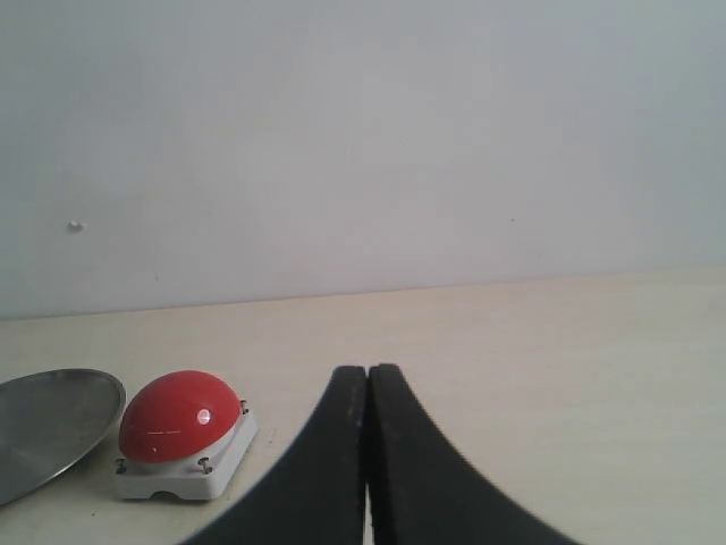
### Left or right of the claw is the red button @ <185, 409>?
Left, as far as I can tell.

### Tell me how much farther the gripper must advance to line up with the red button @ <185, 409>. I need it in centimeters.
Around 24.7 centimeters forward.

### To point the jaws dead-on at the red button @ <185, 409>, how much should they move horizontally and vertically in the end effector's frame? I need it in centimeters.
The gripper should go 12.8 centimeters left and 18.0 centimeters down.

